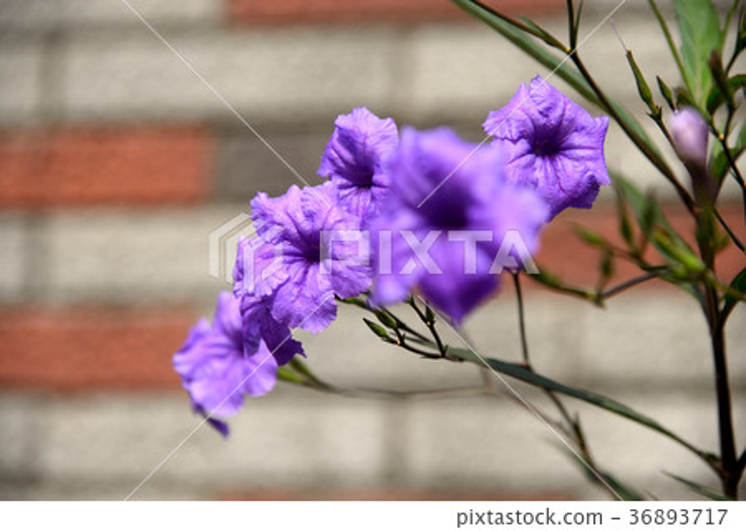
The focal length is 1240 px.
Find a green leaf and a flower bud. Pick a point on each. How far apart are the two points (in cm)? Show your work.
Green leaf: pixel (572, 394), depth ≈ 37.1 cm
Flower bud: pixel (690, 136), depth ≈ 33.0 cm
Difference across the image ≈ 7.7 cm
Depth difference = 37.1 - 33.0 = 4.1 cm
Total distance = √(difference across the image² + depth difference²) = √(7.7² + 4.1²) = 8.7 cm
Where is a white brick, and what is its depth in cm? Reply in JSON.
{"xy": [208, 457], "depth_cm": 80.8}
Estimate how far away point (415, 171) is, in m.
0.29
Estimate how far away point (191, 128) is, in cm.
80.3
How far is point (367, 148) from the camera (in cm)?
35.0
